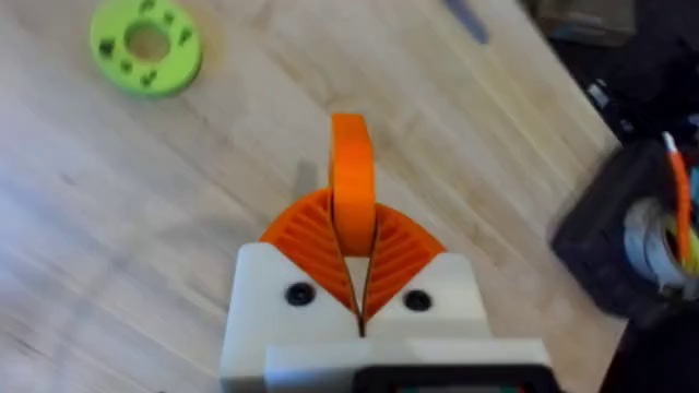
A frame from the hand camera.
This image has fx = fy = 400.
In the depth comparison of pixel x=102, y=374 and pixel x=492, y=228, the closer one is pixel x=102, y=374.
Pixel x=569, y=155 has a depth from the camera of 600 mm.
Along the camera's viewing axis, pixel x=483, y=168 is 533 mm out.
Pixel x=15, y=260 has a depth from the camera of 335 mm.
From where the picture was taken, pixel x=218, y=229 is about 399 mm away.
